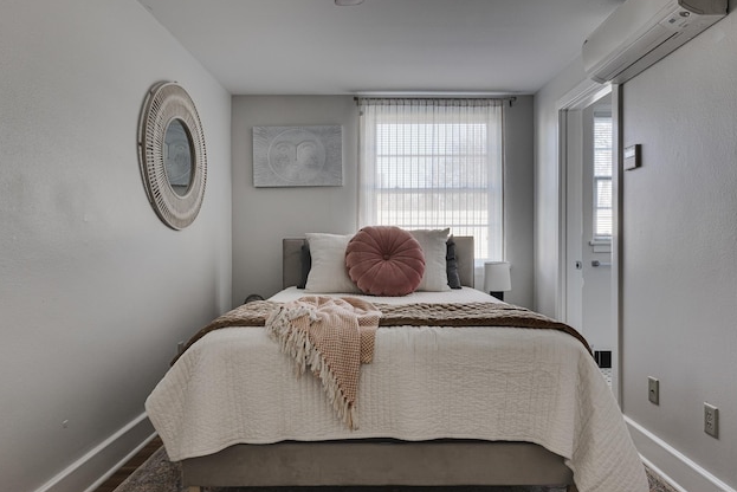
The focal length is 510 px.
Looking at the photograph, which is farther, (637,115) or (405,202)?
(405,202)

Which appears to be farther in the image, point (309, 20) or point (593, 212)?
point (593, 212)

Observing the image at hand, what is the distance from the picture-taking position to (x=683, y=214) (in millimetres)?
2223

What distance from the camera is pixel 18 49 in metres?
1.80

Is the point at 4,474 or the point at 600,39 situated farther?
the point at 600,39

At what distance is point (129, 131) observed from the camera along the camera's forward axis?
2.60 meters

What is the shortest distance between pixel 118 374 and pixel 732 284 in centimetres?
268

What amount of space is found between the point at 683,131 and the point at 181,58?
2.88 meters

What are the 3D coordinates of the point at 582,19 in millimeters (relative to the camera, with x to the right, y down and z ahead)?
(1203, -1272, 2881)

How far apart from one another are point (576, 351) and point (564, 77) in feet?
8.36

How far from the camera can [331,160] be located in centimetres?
444

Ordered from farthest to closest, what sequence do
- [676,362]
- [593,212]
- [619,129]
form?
[593,212] → [619,129] → [676,362]

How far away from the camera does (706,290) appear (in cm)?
207

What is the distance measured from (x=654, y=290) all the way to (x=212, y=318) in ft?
9.71

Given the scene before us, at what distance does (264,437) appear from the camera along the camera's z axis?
6.10 feet

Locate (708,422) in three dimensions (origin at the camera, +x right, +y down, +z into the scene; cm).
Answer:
(135, 70, 203)

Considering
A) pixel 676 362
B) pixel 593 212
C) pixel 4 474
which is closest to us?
pixel 4 474

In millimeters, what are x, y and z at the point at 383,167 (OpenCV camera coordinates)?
(133, -683, 4461)

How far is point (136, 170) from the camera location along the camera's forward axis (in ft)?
8.76

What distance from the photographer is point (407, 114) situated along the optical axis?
442 cm

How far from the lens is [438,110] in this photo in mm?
4416

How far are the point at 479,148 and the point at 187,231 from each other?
251 cm

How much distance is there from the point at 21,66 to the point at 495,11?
2239mm
